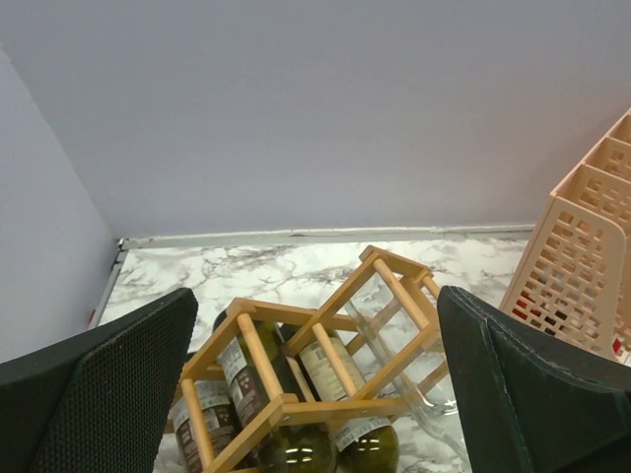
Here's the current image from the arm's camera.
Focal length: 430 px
Question: To bring the labelled bottle at (212, 389) to the label at (358, 428), should the robot move it toward the left or the right side of the image?
Answer: Right.

Question: With a forward move of 40 mm, do the fingertips end up short of where they'd be level with the label at (358, 428)? Write 1 for yes and 0 for no.
Answer: 1

